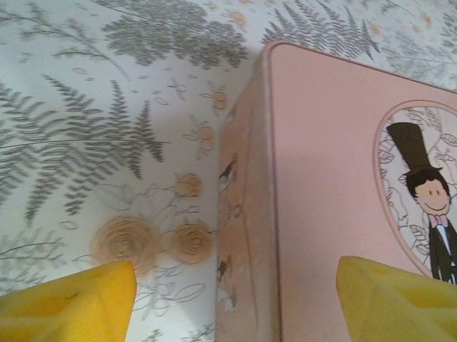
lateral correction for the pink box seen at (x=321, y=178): right 0.040 m
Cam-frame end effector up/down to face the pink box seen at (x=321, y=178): up
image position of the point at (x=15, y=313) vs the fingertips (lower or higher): lower
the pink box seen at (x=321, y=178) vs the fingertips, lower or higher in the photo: higher
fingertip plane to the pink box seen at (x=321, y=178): 0.044 m
